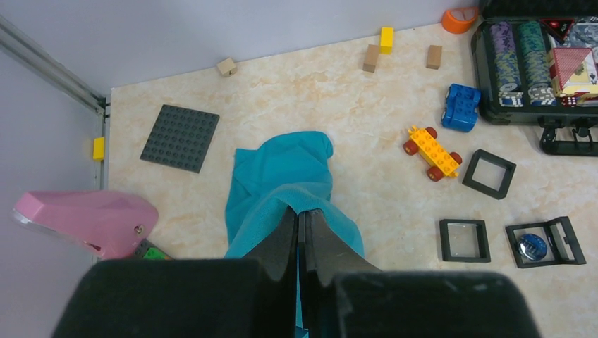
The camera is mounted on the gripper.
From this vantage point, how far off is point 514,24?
About 58.4 cm.
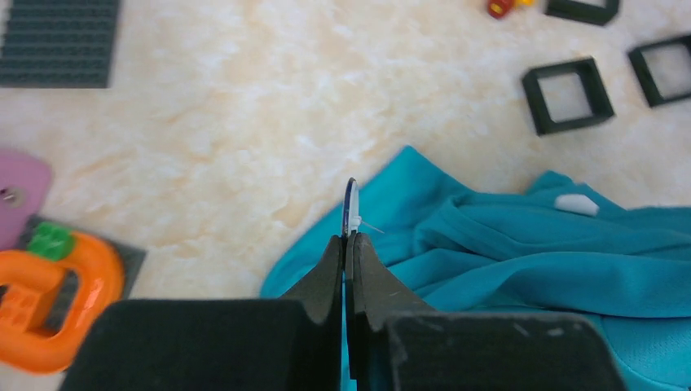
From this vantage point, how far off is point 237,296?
About 34.7 cm.
